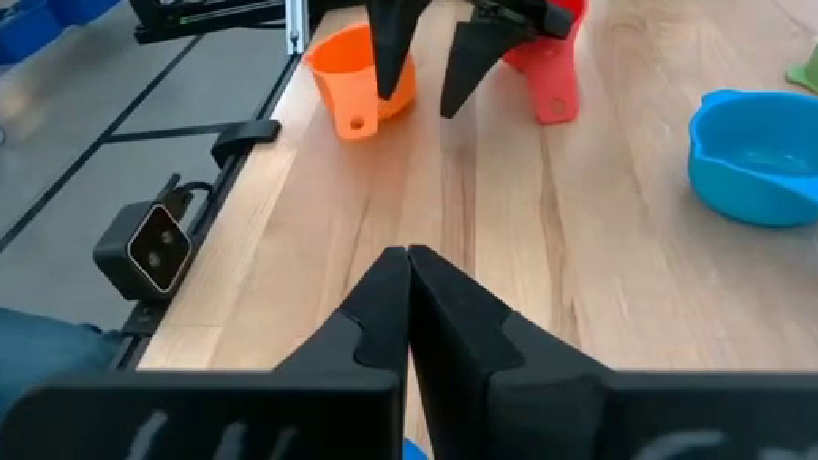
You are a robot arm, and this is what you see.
- measured fingertip distance to the red cup seen at x=552, y=68: 30 cm
